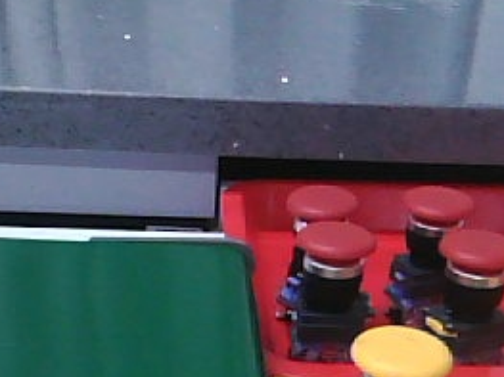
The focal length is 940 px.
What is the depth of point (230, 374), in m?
0.352
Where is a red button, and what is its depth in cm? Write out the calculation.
Location: (332, 242)
Opposite edges: (297, 243), (374, 243)
Size in the image = 374 - 297 = 77 px
True size ≈ 3.6 cm
Depth = focal length × true size / size in the image = 940 × 3.6 / 77 = 43.9 cm
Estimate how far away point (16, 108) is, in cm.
59.2
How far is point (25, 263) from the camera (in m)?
0.429
